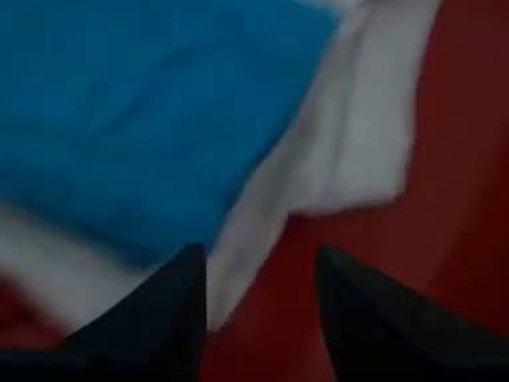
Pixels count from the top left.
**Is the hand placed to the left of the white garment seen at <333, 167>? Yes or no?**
yes

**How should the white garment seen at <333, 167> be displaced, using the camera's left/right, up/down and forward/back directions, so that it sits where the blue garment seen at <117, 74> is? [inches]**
left: 4.5 / up: 1.8 / back: 1.1

